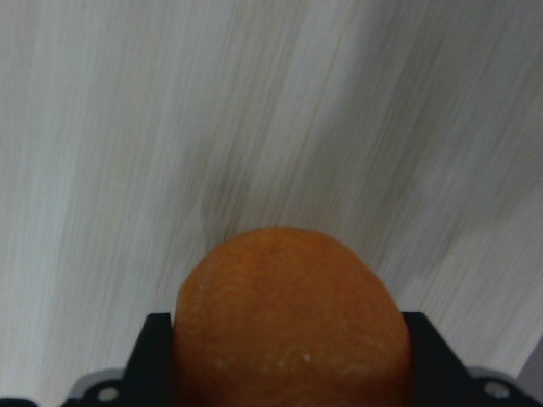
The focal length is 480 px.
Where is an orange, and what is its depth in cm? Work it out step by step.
Location: (287, 326)
Endpoints: (175, 319), (403, 319)
Apparent size = 403 - 175 = 228 px
Real size ≈ 6.5 cm
Distance from the camera = focal length · real size / apparent size = 480 · 6.5 / 228 = 13.7 cm
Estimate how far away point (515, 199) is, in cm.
16.6
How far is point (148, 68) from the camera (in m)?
0.155
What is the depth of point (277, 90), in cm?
15.5
